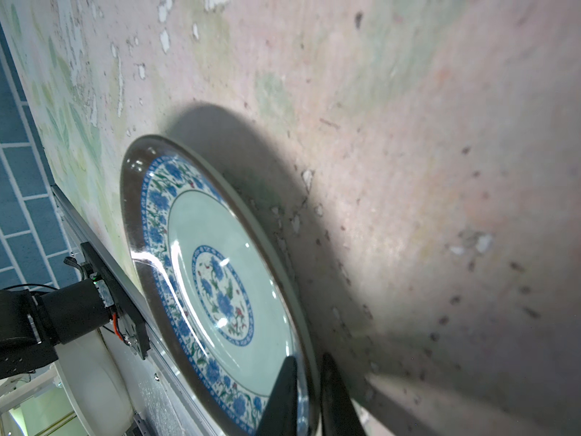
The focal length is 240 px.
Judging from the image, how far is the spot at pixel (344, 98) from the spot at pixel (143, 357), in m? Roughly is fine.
0.36 m
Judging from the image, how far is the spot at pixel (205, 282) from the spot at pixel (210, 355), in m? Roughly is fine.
0.05 m
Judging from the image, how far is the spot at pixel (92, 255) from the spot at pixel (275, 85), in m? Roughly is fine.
0.40 m
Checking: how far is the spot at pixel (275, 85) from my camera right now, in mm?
76 mm
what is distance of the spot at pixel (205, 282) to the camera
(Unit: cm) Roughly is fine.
13 cm
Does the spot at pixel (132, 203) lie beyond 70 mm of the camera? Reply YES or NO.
YES
